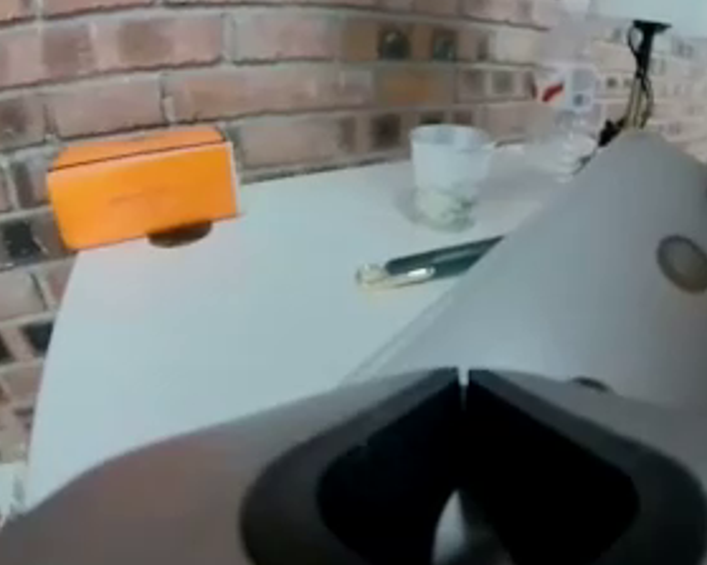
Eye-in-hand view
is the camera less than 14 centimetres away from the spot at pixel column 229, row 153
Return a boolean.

false

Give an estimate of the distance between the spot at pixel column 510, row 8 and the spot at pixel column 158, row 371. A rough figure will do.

61 centimetres

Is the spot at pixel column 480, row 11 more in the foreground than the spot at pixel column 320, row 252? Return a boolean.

false

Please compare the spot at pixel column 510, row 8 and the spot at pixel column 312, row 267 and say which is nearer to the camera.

the spot at pixel column 312, row 267

